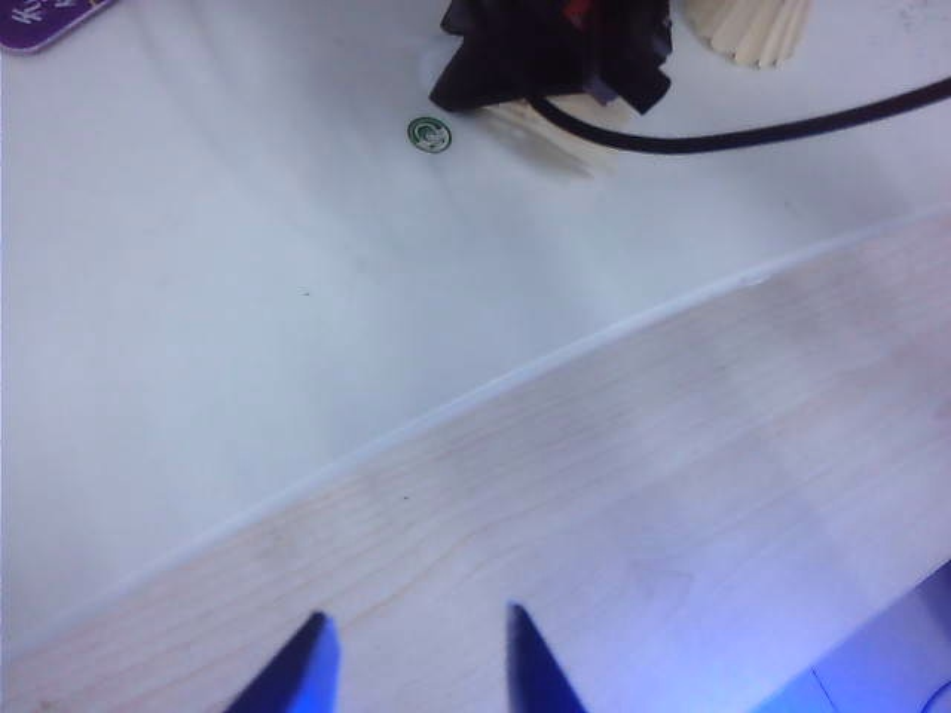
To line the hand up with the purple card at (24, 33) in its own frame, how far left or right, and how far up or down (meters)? Left by 0.158 m, then up by 0.065 m
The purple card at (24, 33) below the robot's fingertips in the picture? No
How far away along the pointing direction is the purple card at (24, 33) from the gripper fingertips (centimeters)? 20.0 cm
